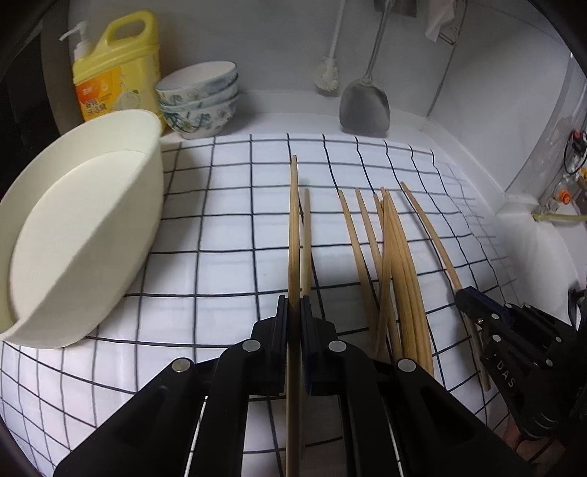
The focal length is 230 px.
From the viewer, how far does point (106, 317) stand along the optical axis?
0.424ft

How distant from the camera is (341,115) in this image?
12.26 inches

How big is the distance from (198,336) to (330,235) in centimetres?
14.1

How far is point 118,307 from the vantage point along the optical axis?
137 millimetres

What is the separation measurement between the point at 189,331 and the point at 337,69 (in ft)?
1.407

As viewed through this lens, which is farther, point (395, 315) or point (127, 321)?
point (395, 315)

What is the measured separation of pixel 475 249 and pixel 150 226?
14.07 inches

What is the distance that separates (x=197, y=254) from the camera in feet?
0.581

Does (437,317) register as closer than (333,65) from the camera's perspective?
Yes

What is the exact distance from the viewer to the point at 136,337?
0.128 meters

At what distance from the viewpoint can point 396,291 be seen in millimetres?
178

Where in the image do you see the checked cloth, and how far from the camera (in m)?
(220, 264), 0.175 m

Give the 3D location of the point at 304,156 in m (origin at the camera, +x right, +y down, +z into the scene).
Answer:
(0.014, -0.110, 0.263)

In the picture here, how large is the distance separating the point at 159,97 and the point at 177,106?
4.6cm

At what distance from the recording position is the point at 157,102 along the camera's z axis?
9.20 inches

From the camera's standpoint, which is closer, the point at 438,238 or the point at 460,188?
the point at 438,238

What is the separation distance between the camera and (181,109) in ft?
0.719

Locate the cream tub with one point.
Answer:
(73, 235)

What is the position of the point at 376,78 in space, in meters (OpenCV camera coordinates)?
(0.160, -0.324, 0.328)
